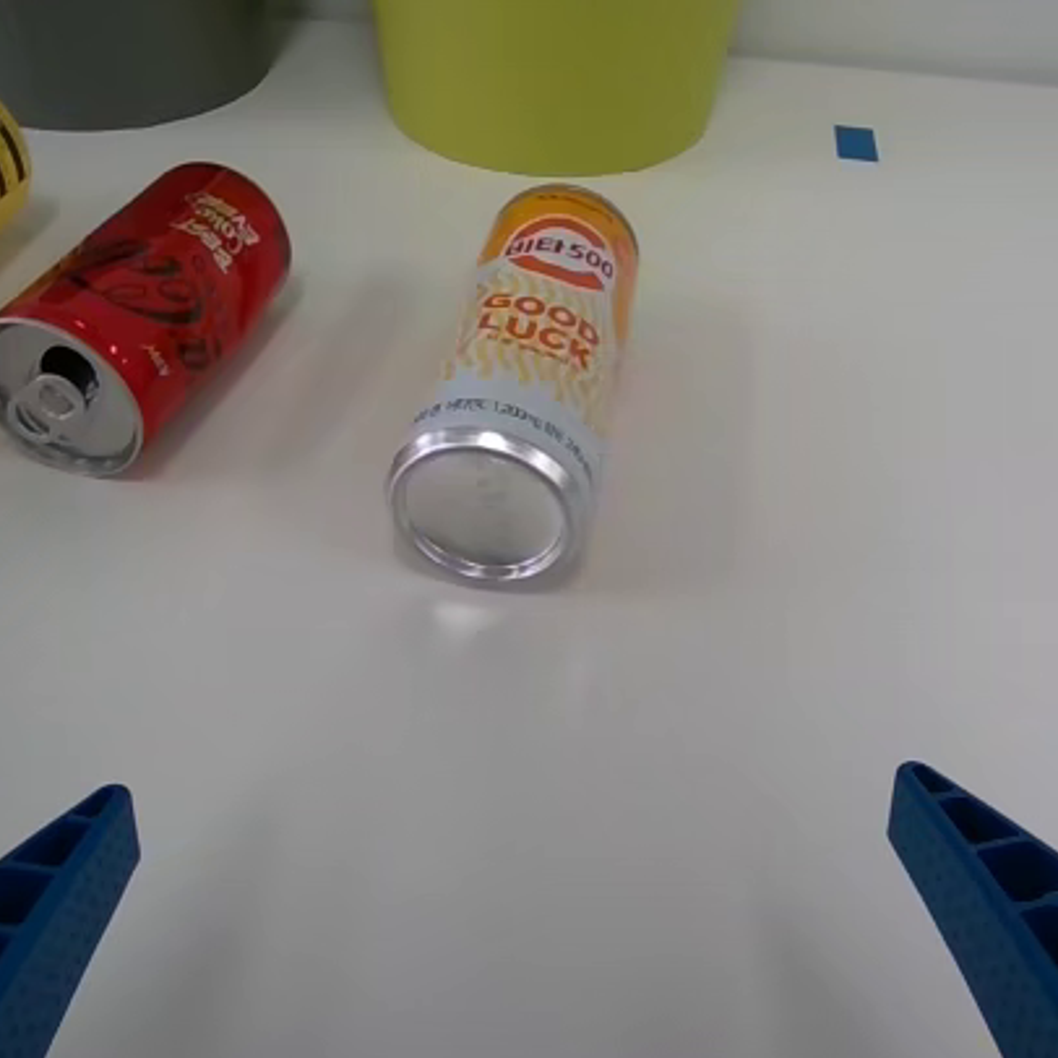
Let's figure out how wide the red can at column 134, row 314 is. (in millimeters) No need to be exact.
Answer: 52 mm
Length of the red can at column 134, row 314, in millimeters? No need to be exact.
Answer: 111 mm
The red can at column 134, row 314 — depth, in millimeters? No need to be exact.
Answer: 279 mm
Distance of the orange-and-white can at column 525, row 386 from the lens, in millimeters? No need to be exact.
Answer: 251 mm
